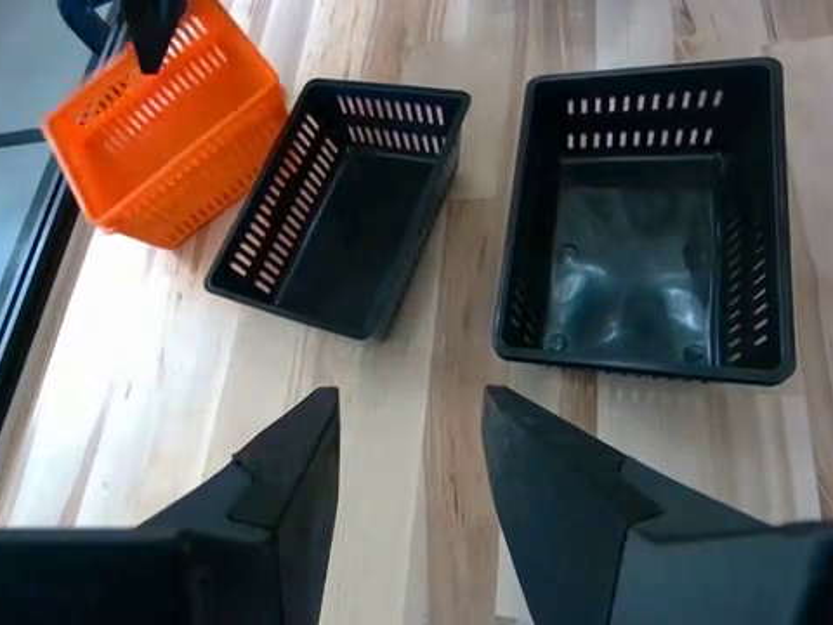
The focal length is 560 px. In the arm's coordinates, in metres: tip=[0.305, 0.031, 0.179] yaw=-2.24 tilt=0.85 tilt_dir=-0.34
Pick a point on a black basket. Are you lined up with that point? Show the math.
Black basket: at (646, 269)
Spot straight below the gripper: (524, 517)
Error right in the image ≈ 0.077 m
Error up in the image ≈ 0.120 m
Image right, in the arm's axes = (cos(yaw), sin(yaw)) = (cos(-2.24), sin(-2.24)) = (-0.620, -0.784)
Image up, in the arm's axes = (-sin(yaw), cos(yaw)) = (0.784, -0.620)
Move = error right × image right + error up × image up = 0.077 × (-0.620, -0.784) + 0.120 × (0.784, -0.620) = (0.046, -0.135) m
Goal = tip + move = (0.305, 0.031) + (0.046, -0.135) = (0.351, -0.104) m
Distance to move = √(0.046² + (-0.135)²) = 0.143 m
Lined up (within 0.02 m)? 0.143 ≥ 0.02, so no
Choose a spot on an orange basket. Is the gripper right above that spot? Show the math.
Orange basket: at (160, 139)
Spot straight below the gripper: (524, 517)
Error right in the image ≈ -0.255 m
Error up in the image ≈ 0.301 m
Image right, in the arm's axes = (cos(yaw), sin(yaw)) = (cos(-2.24), sin(-2.24)) = (-0.620, -0.784)
Image up, in the arm's axes = (-sin(yaw), cos(yaw)) = (0.784, -0.620)
Move = error right × image right + error up × image up = -0.255 × (-0.620, -0.784) + 0.301 × (0.784, -0.620) = (0.394, 0.013) m
Goal = tip + move = (0.305, 0.031) + (0.394, 0.013) = (0.699, 0.044) m
Distance to move = √(0.394² + 0.013²) = 0.394 m
Lined up (within 0.02 m)? 0.394 ≥ 0.02, so no
